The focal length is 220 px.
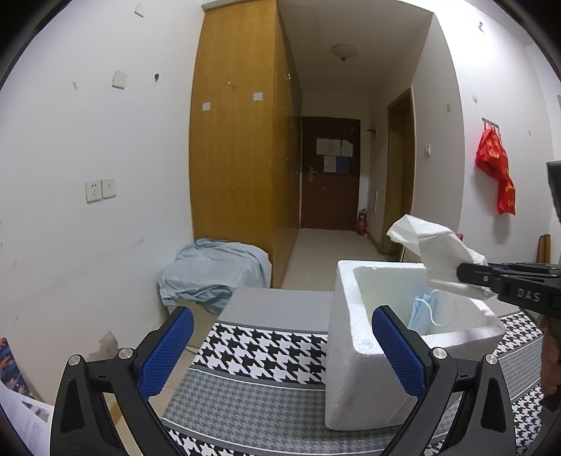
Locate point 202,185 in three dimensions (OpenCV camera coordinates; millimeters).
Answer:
(-542, -401, 1365)

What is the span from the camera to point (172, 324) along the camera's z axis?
0.087 m

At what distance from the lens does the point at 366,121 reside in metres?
3.133

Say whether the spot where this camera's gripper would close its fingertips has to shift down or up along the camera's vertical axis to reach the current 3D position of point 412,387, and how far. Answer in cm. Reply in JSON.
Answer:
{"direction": "down", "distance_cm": 2.1}

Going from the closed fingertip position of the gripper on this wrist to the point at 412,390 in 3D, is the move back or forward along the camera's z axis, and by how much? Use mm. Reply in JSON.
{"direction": "back", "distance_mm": 72}

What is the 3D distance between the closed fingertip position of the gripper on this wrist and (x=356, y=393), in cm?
11.8

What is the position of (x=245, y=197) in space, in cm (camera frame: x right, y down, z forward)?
(-23.2, -29.9, 135.4)

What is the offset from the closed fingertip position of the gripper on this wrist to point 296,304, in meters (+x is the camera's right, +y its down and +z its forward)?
(0.033, 0.099, 0.337)

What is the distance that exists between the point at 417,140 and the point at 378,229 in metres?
1.505

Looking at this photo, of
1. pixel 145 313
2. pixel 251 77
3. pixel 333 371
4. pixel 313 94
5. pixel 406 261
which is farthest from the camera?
pixel 313 94

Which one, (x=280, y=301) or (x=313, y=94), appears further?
(x=313, y=94)

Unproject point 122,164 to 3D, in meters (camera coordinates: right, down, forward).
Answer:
(-0.735, -0.367, 0.742)

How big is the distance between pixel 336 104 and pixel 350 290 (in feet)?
12.912

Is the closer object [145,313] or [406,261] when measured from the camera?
[145,313]

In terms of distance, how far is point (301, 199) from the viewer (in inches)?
148.19

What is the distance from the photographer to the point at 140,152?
2.781ft

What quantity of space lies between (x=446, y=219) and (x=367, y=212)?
2309mm

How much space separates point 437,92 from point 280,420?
204.4cm

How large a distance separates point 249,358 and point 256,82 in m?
1.445

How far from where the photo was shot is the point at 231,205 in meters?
1.384

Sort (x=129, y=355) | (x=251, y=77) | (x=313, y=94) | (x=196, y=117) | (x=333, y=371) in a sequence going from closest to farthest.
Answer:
(x=129, y=355) < (x=333, y=371) < (x=251, y=77) < (x=196, y=117) < (x=313, y=94)

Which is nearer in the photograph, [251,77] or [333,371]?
[333,371]

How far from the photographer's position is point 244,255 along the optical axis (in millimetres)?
1307

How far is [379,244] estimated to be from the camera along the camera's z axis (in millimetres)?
2837

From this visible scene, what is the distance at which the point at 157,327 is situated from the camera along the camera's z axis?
1.059 meters

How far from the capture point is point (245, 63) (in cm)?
104.3

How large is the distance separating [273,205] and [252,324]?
1093 millimetres
